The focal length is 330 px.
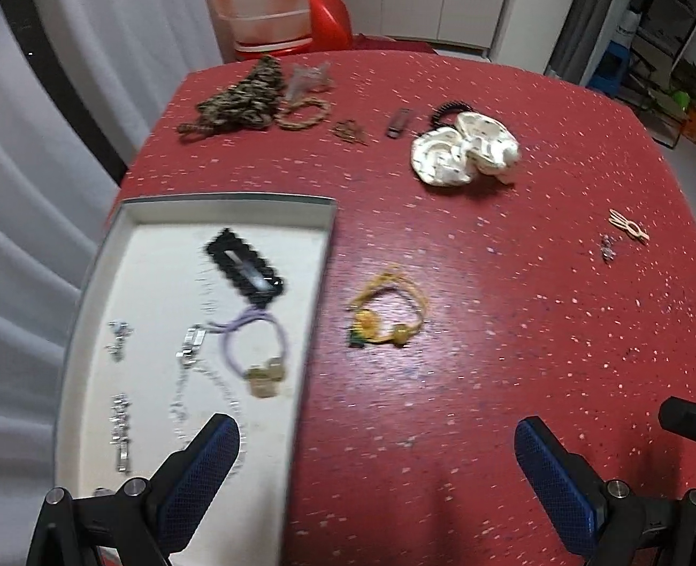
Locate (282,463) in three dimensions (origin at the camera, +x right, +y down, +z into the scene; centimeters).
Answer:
(-4.4, 11.4, 18.6)

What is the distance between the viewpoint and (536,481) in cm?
7.6

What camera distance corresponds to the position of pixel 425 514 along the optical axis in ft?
0.559

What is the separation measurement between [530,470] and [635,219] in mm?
350

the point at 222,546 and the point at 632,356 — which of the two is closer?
the point at 222,546

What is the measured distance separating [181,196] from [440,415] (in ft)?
0.854

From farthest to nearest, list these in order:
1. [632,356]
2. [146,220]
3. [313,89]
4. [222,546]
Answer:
[313,89] → [146,220] → [632,356] → [222,546]

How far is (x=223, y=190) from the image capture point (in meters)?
0.288

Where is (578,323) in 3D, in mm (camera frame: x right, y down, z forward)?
(185, 28, 219)

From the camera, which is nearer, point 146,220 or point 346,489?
point 346,489

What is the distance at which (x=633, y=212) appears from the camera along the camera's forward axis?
0.268 m

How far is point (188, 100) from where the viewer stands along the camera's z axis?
1.232ft

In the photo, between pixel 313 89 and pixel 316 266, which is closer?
pixel 316 266

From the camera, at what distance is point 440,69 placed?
374 millimetres

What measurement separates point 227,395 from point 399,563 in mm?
163

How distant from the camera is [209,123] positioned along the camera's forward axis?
317 millimetres

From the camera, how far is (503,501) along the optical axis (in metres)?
0.168

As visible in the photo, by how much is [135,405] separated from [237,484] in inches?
4.09

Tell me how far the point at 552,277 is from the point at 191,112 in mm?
452

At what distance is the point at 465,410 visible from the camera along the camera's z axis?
0.198 metres

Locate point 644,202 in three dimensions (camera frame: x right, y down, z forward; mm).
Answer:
(358, -115, 275)

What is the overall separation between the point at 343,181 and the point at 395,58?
0.266 metres

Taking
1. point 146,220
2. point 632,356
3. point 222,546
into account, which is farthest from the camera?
point 146,220
